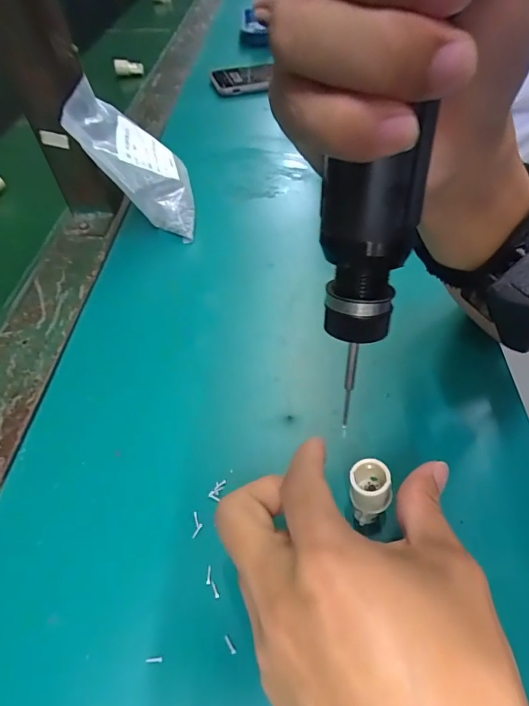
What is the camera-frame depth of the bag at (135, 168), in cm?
38.4
